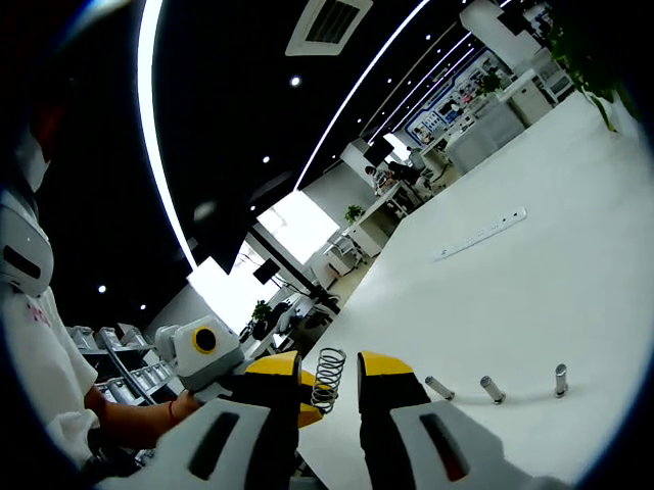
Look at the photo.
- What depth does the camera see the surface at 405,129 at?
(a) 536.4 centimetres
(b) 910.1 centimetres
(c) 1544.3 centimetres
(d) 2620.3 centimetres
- (a) 536.4 centimetres
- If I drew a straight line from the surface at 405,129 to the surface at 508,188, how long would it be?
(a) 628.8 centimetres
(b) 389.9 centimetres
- (a) 628.8 centimetres
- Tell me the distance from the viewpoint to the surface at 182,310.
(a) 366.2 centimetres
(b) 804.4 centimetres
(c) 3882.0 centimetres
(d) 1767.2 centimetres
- (a) 366.2 centimetres
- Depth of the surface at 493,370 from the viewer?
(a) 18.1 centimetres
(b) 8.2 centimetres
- (a) 18.1 centimetres
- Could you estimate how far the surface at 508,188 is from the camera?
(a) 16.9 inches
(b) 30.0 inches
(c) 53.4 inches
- (a) 16.9 inches
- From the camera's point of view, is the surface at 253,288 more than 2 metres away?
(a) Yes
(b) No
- (a) Yes
